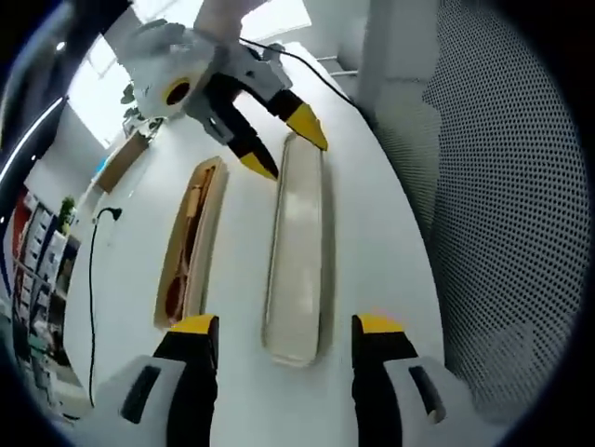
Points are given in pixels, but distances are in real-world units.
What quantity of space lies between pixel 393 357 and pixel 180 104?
213 mm

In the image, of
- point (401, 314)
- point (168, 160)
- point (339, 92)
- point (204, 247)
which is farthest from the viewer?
point (168, 160)

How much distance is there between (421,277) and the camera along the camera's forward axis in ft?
0.399

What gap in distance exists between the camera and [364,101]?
247 mm

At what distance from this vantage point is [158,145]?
0.544m

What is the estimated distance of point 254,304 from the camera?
154 mm

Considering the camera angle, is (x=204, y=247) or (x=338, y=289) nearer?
(x=338, y=289)

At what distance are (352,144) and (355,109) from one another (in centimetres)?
9.8

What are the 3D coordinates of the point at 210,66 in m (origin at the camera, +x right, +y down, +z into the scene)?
(-0.064, -0.126, 0.107)

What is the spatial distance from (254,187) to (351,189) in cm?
11.3

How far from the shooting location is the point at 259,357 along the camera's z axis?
0.422ft

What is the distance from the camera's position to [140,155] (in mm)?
620

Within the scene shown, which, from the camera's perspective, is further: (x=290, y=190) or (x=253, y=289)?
(x=290, y=190)

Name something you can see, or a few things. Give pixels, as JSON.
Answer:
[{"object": "black cable", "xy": [91, 280]}]

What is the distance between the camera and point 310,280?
14.8 centimetres

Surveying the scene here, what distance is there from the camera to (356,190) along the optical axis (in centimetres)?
18.0

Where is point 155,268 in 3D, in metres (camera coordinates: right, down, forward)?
(-0.187, 0.058, 0.219)

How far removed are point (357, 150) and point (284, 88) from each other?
115 mm
